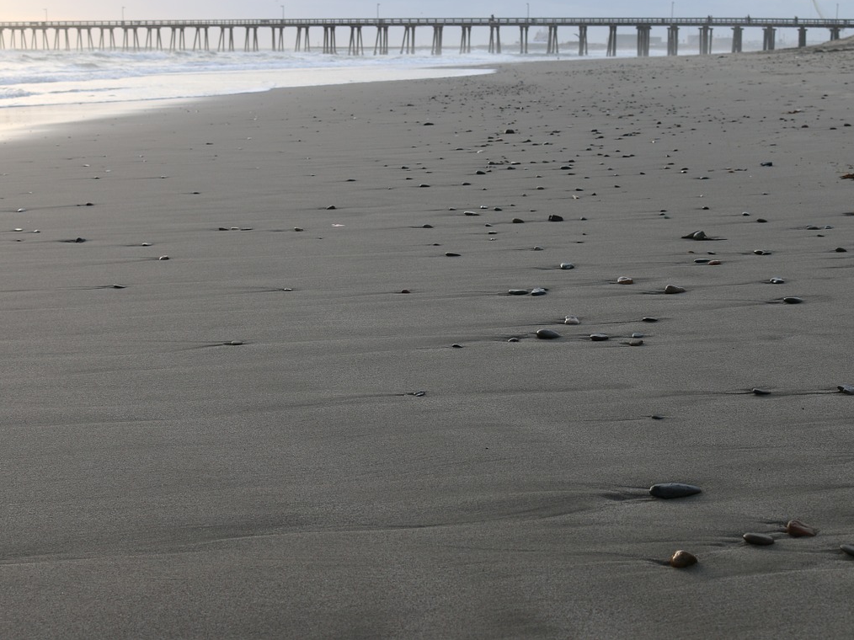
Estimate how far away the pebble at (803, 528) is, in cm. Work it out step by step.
Edges: (788, 521), (816, 535)
True size: about 6.0 cm
Size in the image = sqrt((816 - 788)^2 + (535 - 521)^2) = 31 px
Focal length: about 980 px
Depth = focal length * true size / size in the image = 980 * 6.0 / 31 = 189.7 cm
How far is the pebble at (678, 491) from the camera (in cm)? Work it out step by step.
Edges: (649, 490), (701, 490)
True size: about 10.9 cm
Size in the image = 701 - 649 = 52 px
Depth = focal length * true size / size in the image = 980 * 10.9 / 52 = 205.4 cm
